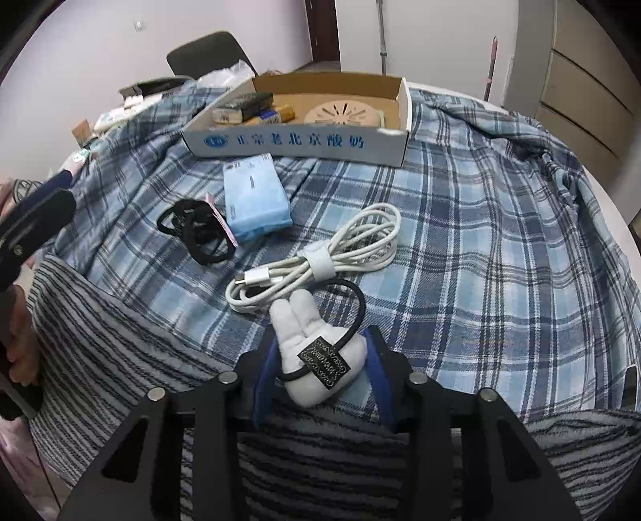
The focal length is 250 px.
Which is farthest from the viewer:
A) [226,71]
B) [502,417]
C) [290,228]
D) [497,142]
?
[226,71]

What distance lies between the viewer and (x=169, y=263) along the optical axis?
0.171 m

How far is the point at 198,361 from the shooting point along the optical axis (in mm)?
115

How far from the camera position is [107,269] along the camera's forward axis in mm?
172

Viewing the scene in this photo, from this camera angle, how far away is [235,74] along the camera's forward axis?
1.180 feet

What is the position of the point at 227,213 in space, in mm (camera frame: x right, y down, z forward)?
(-61, -36, 154)

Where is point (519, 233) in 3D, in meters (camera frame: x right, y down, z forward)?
(0.170, -0.029, 0.156)

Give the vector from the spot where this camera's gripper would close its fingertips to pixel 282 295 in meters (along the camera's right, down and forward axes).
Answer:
(-0.022, -0.021, 0.006)

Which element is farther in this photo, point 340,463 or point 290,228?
point 290,228

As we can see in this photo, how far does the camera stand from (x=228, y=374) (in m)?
0.078

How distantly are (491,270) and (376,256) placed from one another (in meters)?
0.085

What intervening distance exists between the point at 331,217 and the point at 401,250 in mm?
56

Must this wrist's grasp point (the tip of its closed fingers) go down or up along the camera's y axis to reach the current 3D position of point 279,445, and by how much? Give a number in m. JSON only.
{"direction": "down", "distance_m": 0.037}

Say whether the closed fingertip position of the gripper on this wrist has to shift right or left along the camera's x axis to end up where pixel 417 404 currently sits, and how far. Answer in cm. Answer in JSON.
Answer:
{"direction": "right", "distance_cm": 3.1}

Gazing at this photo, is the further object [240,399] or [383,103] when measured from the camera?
[383,103]

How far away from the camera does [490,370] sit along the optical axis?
10.8 centimetres

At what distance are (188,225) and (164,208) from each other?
0.103m

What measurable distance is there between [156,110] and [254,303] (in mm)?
385

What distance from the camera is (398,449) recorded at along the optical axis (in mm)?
75

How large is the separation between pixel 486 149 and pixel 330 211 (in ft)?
0.660

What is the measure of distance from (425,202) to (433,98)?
272 mm

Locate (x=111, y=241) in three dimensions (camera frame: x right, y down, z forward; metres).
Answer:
(-0.231, -0.029, 0.200)

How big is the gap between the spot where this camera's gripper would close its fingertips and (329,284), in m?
0.032

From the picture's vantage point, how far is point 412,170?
8.01 inches

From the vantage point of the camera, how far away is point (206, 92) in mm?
301

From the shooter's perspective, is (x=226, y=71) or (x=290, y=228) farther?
(x=226, y=71)

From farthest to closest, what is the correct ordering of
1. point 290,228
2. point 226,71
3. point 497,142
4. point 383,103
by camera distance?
point 226,71, point 383,103, point 497,142, point 290,228
